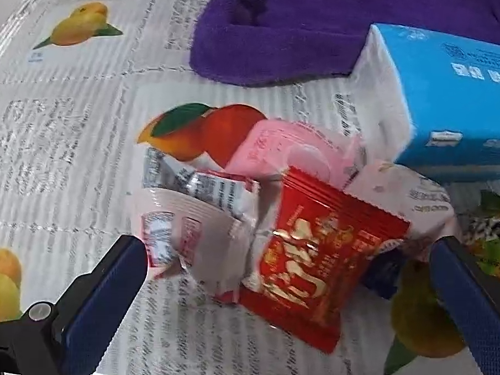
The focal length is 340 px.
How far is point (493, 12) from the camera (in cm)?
34.4
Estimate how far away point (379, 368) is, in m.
0.128
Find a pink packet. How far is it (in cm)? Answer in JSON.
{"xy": [274, 145], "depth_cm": 16.6}
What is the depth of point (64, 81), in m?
0.213
